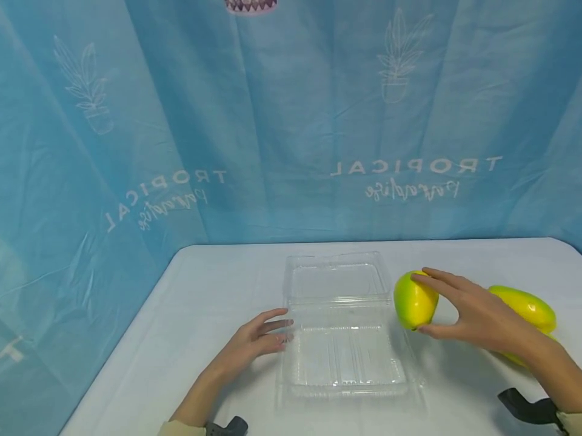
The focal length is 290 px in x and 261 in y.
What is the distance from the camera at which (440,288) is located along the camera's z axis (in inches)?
17.48

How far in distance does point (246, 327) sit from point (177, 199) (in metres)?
0.42

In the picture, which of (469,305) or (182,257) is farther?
(182,257)

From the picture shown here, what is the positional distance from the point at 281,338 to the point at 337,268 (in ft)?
0.84

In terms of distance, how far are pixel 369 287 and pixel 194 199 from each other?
50.2cm

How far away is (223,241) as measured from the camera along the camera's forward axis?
0.86 metres

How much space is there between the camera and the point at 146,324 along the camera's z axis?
62.0 cm

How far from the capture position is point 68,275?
0.45 meters

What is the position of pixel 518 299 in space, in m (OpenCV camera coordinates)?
(0.401, 0.160, 0.516)

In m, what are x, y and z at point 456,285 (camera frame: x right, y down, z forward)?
(0.246, 0.111, 0.435)

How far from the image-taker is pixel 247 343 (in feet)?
1.53

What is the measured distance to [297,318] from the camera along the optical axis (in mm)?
597

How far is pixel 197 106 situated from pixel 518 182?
73.9 cm

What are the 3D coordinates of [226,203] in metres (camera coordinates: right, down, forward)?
(-0.173, -0.044, 0.780)

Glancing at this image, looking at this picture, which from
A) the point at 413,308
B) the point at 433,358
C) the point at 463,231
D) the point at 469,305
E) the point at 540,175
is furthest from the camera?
the point at 463,231

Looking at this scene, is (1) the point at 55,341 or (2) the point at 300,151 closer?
(1) the point at 55,341

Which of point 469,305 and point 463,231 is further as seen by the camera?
point 463,231

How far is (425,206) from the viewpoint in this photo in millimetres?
741

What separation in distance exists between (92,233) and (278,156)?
41.2 cm

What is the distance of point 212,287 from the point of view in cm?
69.9

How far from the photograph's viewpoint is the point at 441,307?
1.527 feet

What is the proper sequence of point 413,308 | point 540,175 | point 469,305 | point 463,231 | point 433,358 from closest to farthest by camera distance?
point 469,305
point 413,308
point 433,358
point 540,175
point 463,231

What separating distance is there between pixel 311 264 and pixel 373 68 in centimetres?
48.7
